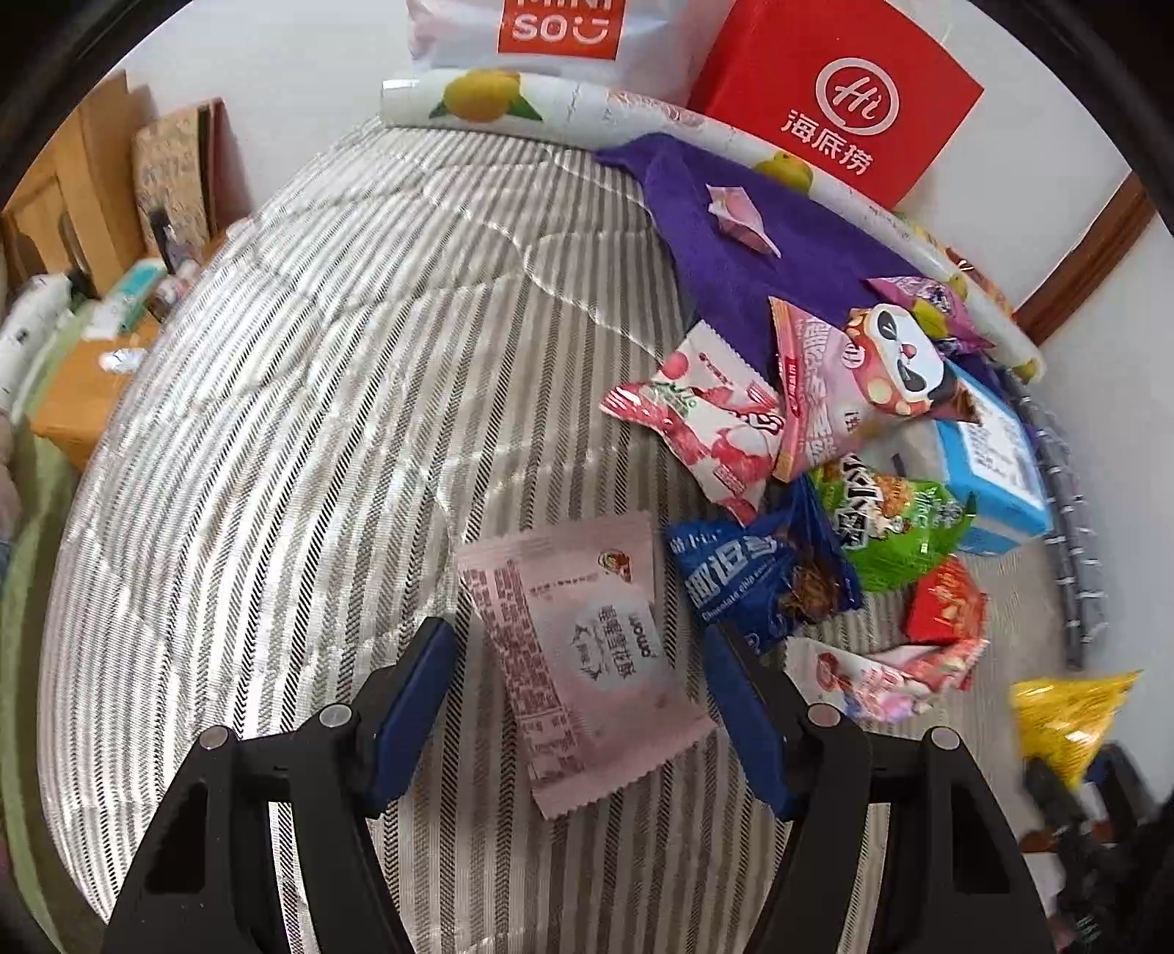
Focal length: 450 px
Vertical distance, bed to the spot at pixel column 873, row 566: 2.6 centimetres
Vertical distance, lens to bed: 13.0 centimetres
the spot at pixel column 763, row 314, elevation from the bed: 3.6 centimetres
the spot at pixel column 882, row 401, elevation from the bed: 5.9 centimetres
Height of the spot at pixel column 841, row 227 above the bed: 3.3 centimetres
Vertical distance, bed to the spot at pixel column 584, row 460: 0.0 centimetres
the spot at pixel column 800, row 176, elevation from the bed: 5.5 centimetres
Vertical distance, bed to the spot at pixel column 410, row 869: 0.0 centimetres
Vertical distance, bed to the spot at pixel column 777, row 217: 1.5 centimetres
